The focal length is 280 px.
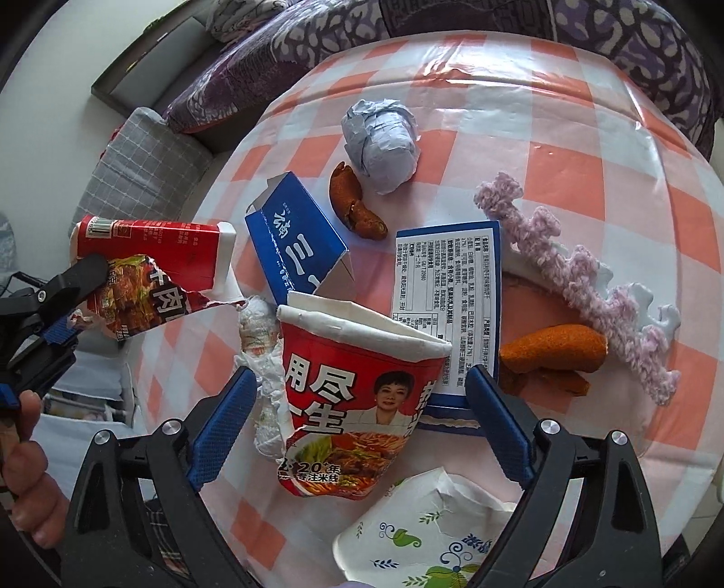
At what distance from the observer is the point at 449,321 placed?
12.1cm

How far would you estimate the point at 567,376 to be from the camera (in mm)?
99

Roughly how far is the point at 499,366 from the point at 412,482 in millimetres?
66

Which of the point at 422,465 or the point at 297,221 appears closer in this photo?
the point at 422,465

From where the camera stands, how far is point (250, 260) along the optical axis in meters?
0.239

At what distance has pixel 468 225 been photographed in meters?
0.125

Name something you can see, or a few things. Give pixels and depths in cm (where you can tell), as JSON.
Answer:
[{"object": "crushed red noodle cup", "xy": [358, 385], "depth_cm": 9.5}, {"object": "grey paper ball", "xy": [380, 140], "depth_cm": 15.7}, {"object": "flowered paper cup", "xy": [421, 538]}, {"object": "white tissue wad", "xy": [263, 344], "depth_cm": 16.5}, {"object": "blue carton", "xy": [294, 235], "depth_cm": 16.9}, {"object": "pink crocheted strip", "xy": [588, 281], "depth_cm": 9.3}]

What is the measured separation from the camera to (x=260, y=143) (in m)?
0.312

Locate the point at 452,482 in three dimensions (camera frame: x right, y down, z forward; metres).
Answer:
(0.037, 0.078, 0.093)

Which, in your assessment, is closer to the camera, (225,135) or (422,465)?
(422,465)

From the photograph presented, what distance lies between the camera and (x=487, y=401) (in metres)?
0.086

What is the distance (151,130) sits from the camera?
791 mm

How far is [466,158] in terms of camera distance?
168mm

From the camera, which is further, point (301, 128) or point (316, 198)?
point (301, 128)

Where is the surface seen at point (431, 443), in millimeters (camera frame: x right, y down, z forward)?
(36, 77, 128)

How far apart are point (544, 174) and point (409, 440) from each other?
0.180m

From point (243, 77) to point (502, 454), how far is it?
2.749ft

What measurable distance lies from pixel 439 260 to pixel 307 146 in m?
0.207
